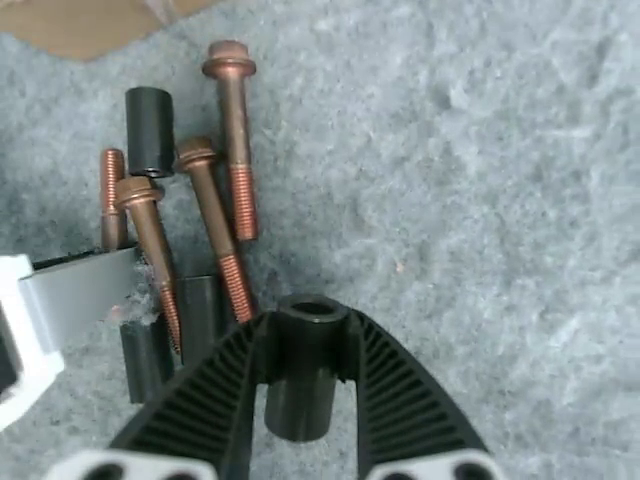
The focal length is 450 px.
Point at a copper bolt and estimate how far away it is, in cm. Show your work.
Location: (196, 155)
Edges: (189, 140), (250, 300)
Apparent size = √((250 − 189)² + (300 − 140)²) = 171 px
Actual size ≈ 6.6 cm
Distance from the camera = focal length × actual size / apparent size = 450 × 6.6 / 171 = 17.4 cm
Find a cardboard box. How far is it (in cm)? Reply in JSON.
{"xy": [70, 29], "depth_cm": 18.3}
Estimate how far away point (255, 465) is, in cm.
17.6
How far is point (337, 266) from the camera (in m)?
0.166
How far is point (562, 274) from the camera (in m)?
0.141
